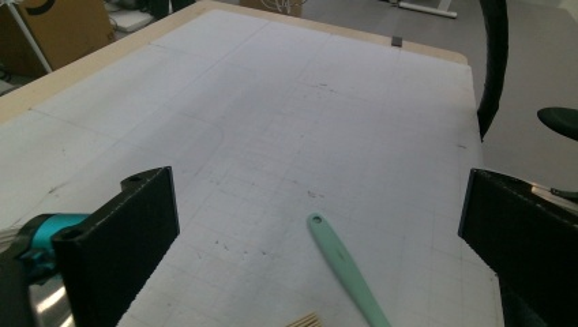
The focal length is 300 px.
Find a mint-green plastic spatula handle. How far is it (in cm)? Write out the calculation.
Pixel: (336, 254)
Edges: (338, 278), (356, 266)
Apparent span = sqrt((356 - 338)**2 + (278 - 266)**2) = 22 px
Physical span ~ 1.7 cm
Depth = focal length * physical span / apparent span = 300 * 1.7 / 22 = 23.2 cm
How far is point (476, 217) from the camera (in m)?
0.075
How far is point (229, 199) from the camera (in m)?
0.271
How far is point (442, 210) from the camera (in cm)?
27.9
